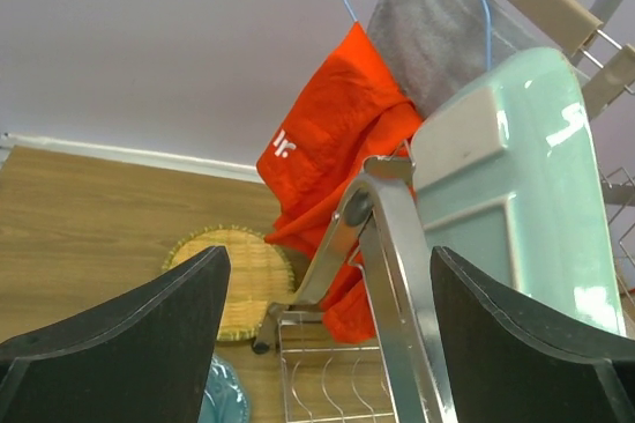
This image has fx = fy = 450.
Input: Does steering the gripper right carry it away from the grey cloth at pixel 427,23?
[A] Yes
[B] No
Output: B
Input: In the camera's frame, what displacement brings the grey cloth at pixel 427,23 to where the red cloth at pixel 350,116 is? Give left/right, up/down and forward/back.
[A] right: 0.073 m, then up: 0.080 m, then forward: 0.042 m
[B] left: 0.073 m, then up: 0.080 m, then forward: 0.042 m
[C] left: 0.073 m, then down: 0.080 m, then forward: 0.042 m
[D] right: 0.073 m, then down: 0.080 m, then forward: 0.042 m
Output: C
